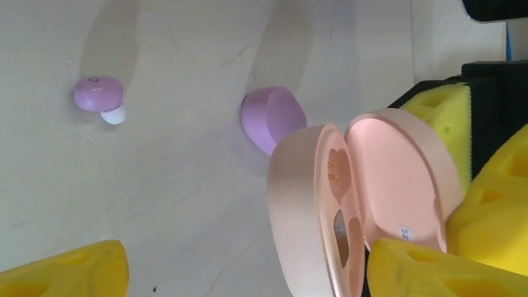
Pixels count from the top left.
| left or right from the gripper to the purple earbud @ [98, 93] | left |
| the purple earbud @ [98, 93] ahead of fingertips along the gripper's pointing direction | 0.074 m |
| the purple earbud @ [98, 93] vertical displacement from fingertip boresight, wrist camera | up by 0.017 m |
